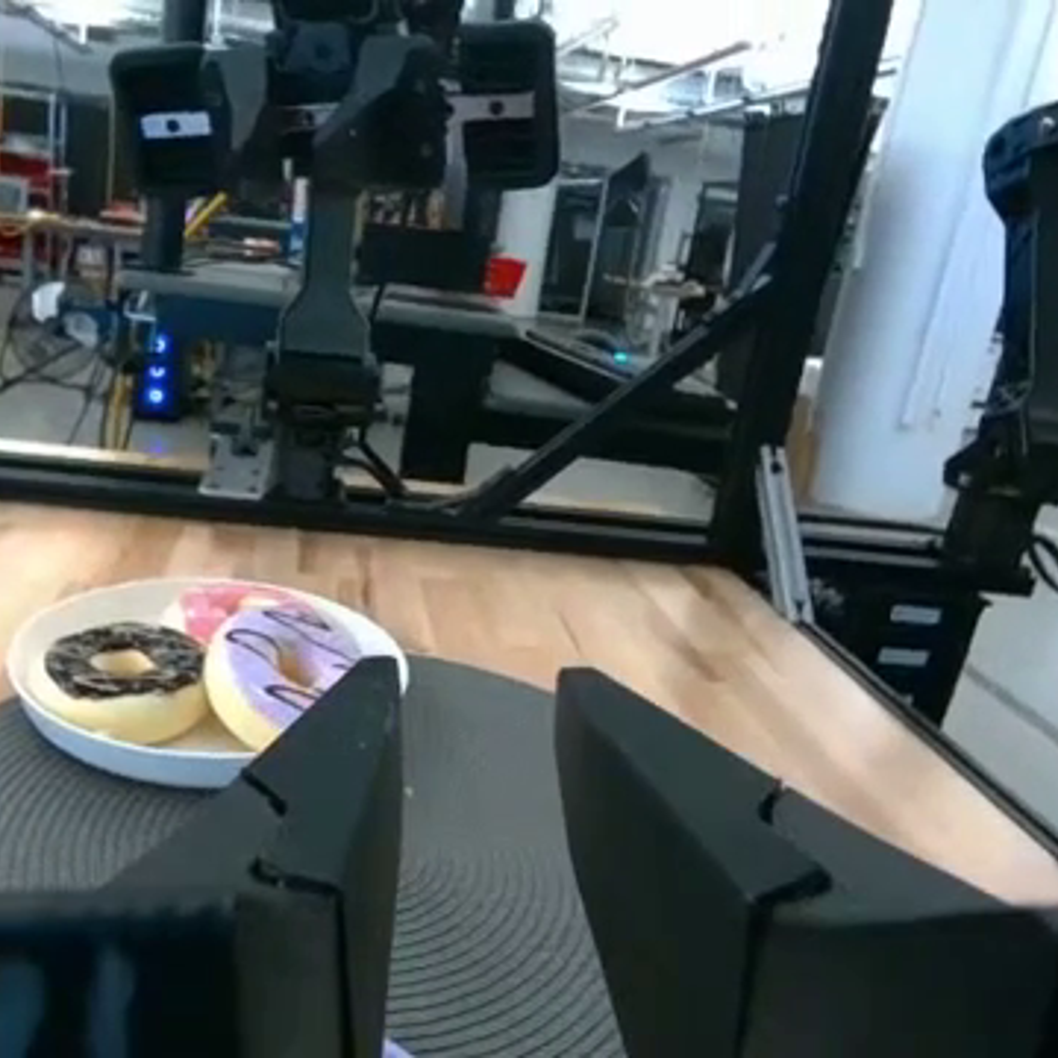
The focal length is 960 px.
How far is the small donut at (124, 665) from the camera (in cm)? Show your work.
True span ≈ 6.5 cm
Edge pixels: (57, 683), (201, 683)
Span in pixels = 201 − 57 = 144 px
Depth = focal length × true span ÷ span in pixels = 960 × 6.5 ÷ 144 = 43.3 cm
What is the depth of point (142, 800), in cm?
40.2
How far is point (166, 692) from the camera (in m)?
0.435
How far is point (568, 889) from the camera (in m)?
0.393
